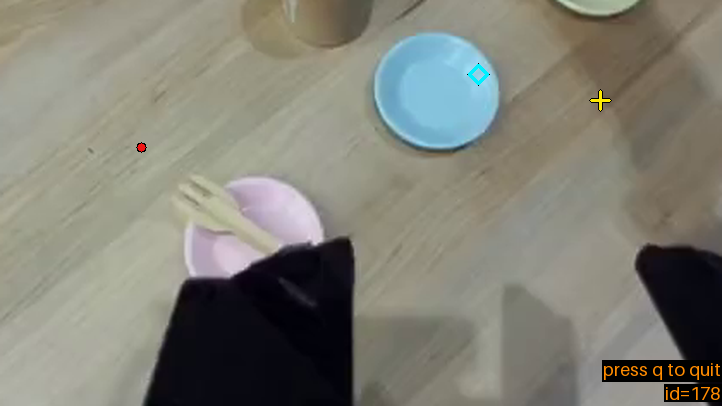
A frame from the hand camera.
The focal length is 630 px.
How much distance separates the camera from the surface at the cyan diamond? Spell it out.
sixteen inches
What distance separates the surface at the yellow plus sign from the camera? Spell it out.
sixteen inches
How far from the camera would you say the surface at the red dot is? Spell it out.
fifteen inches
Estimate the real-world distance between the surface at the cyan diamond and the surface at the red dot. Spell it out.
eight inches
